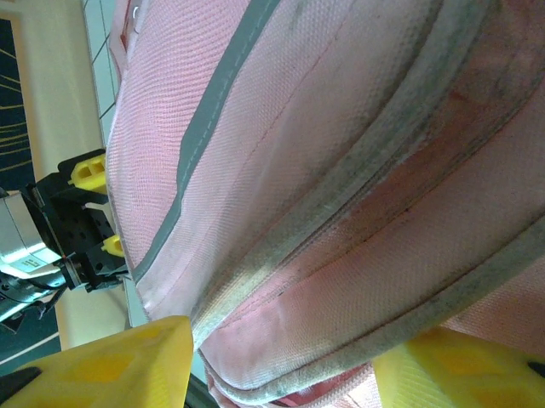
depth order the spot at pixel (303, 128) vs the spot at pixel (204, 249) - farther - The spot at pixel (204, 249)
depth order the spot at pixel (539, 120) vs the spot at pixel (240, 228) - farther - The spot at pixel (240, 228)
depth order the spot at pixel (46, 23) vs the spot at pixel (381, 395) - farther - The spot at pixel (46, 23)
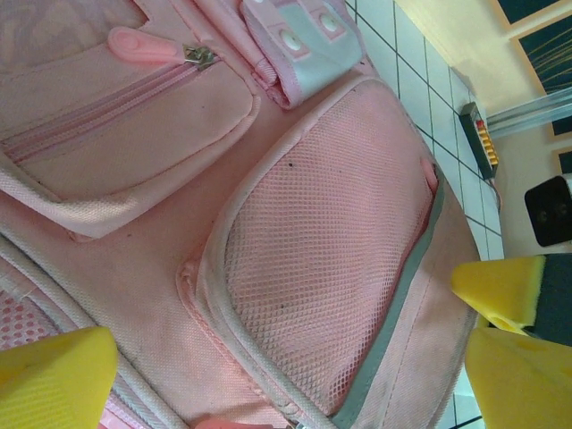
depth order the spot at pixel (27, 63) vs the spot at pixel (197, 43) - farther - The spot at pixel (197, 43)
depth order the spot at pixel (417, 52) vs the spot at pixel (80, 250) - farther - The spot at pixel (417, 52)
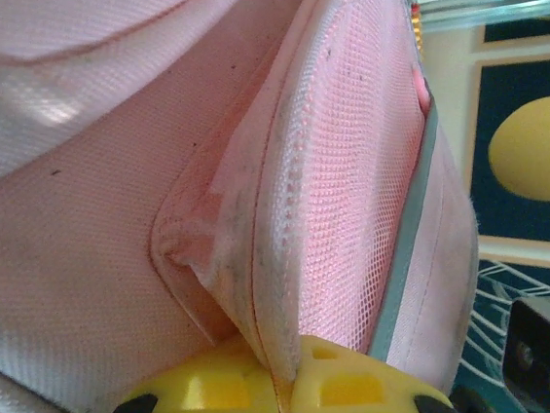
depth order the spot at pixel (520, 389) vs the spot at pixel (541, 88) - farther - The spot at pixel (541, 88)
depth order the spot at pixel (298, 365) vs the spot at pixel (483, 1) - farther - The spot at pixel (483, 1)
